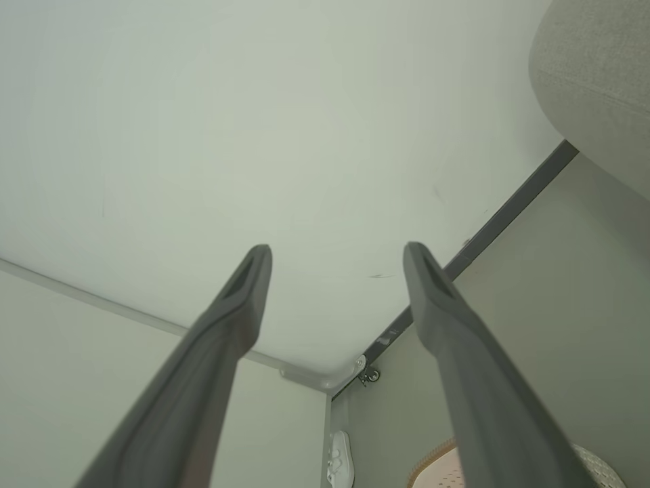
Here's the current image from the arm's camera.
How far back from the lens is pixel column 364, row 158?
approximately 685 mm

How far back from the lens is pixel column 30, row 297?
approximately 845 mm

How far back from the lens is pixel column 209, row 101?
approximately 622 mm

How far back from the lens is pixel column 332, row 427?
approximately 1060 mm

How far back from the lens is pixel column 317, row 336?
approximately 1016 mm

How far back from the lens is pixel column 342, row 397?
approximately 1137 mm

